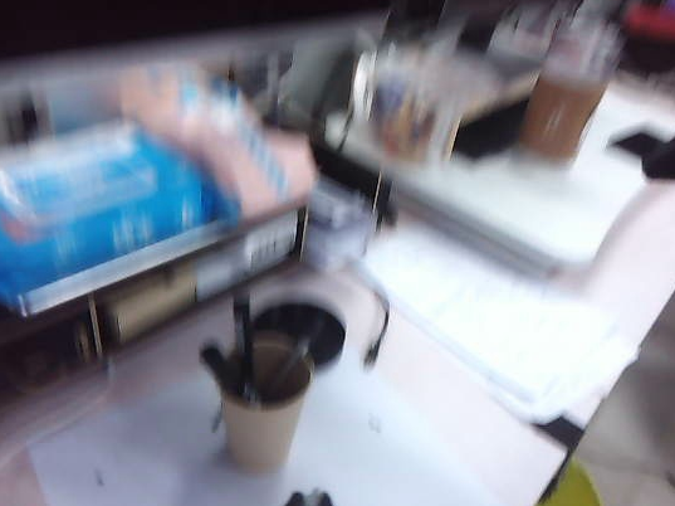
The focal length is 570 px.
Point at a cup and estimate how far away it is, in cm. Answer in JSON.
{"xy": [259, 427], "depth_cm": 43.8}
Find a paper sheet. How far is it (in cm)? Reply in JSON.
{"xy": [543, 348], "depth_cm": 67.2}
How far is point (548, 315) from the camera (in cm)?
72.5
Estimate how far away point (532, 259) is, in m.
0.758
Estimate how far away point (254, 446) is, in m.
0.458
